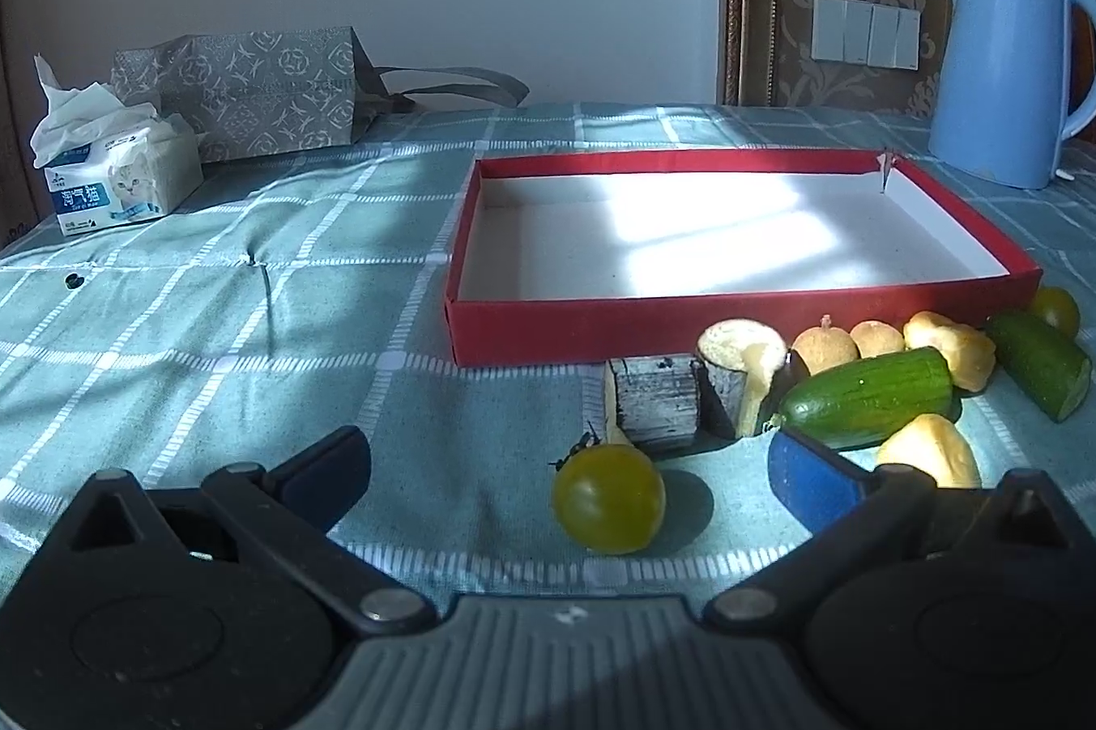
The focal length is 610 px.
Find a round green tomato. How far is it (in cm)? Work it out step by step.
Location: (609, 496)
Edges: (552, 499), (665, 499)
Apparent size = 665 - 552 = 113 px
Physical size ~ 3.4 cm
Depth = focal length * physical size / apparent size = 610 * 3.4 / 113 = 18.4 cm
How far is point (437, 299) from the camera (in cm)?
30.9
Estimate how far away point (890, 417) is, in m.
0.198
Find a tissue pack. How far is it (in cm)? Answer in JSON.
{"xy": [123, 178], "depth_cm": 40.2}
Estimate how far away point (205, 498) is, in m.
0.081
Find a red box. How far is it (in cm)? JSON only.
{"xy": [582, 258], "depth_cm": 34.4}
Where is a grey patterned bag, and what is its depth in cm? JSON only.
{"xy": [253, 94], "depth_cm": 51.7}
